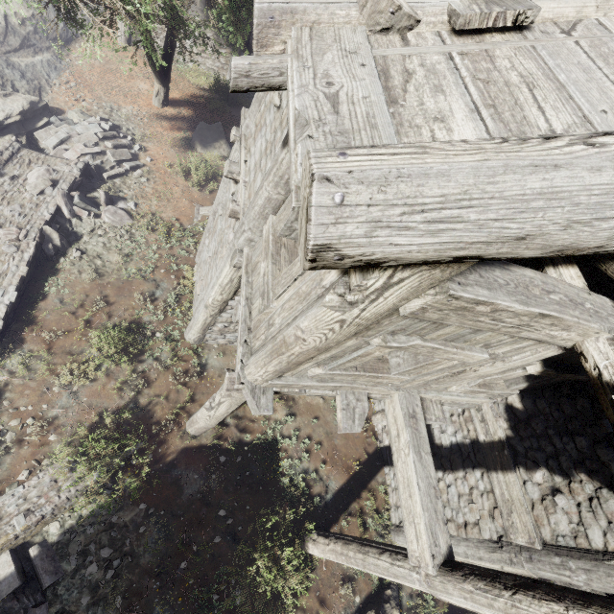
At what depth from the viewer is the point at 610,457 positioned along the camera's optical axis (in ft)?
13.9

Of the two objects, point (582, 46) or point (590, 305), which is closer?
point (582, 46)

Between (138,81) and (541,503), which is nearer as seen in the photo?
(541,503)

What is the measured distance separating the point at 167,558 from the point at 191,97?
1754 cm

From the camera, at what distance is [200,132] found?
13047mm

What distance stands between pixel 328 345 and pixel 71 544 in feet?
22.6

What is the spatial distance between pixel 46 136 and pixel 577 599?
16.1 meters

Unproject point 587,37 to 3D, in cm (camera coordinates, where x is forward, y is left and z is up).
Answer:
(230, -210, 202)

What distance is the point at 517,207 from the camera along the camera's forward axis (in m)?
1.27

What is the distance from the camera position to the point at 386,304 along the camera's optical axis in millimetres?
2070

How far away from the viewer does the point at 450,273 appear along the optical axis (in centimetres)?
174

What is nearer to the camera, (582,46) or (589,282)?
(582,46)

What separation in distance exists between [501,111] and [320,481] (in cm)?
782

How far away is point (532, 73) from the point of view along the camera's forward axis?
213cm

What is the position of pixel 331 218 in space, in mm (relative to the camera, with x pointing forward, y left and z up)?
(1290, -103, 373)

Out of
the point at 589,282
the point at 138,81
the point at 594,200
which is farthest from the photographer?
the point at 138,81

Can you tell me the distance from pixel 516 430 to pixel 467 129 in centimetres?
545

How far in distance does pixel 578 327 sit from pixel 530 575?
4.83 meters

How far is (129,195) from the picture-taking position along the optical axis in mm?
10508

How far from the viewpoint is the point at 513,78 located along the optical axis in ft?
6.93

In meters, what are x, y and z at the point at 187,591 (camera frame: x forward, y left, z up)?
(5.84, 2.27, -5.41)

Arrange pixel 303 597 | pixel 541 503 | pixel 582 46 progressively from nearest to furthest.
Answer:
1. pixel 582 46
2. pixel 541 503
3. pixel 303 597

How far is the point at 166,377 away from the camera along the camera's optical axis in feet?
25.2
